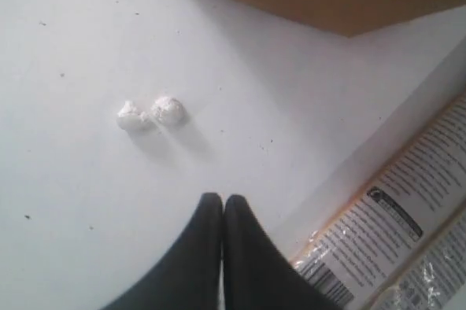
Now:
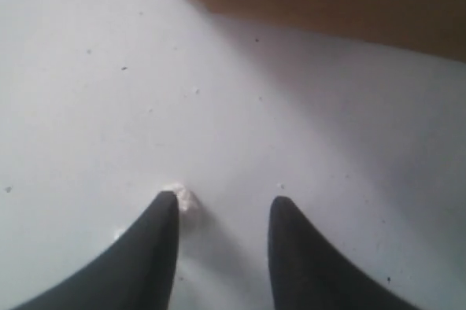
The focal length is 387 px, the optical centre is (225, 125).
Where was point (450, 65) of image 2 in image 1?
[312, 38]
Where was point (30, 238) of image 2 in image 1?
[75, 105]
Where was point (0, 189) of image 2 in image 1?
[58, 76]
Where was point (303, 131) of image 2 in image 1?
[233, 64]
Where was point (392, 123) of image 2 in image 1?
[280, 65]
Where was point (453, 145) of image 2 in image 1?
[309, 79]
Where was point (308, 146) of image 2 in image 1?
[235, 72]
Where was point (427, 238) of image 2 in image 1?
[290, 124]
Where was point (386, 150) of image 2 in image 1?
[275, 78]
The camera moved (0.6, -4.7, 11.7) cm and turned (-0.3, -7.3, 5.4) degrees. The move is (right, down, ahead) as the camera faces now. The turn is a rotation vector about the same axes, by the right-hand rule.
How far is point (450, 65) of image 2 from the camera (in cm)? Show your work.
Match in image 1: (312, 38)
Lens distortion: small
With the camera's turn undone = (312, 38) rotated by (0.3, 7.3, -5.4) degrees = (357, 22)
Disparity in x = 357 - 450 = -93 px
Pixels from centre = 357 - 225 = 132 px
Depth = (focal length * move right - pixels from centre * move ahead) / disparity = (387 * 0.6 - 132 * 11.7) / (-93) = (232.2 - 1544.4) / (-93) = -1312.2 / (-93) = 14.1 cm
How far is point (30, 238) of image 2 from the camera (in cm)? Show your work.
Match in image 1: (75, 105)
Lens distortion: small
With the camera's turn undone = (75, 105) rotated by (0.3, 7.3, -5.4) degrees = (128, 115)
Disparity in y = 115 - 238 = -123 px
Pixels from centre = 115 - 125 = -10 px
Depth = (focal length * move down - pixels from centre * move ahead) / disparity = (387 * (-4.7) - (-10) * 11.7) / (-123) = (-1818.9 - (-117)) / (-123) = -1701.9 / (-123) = 13.8 cm
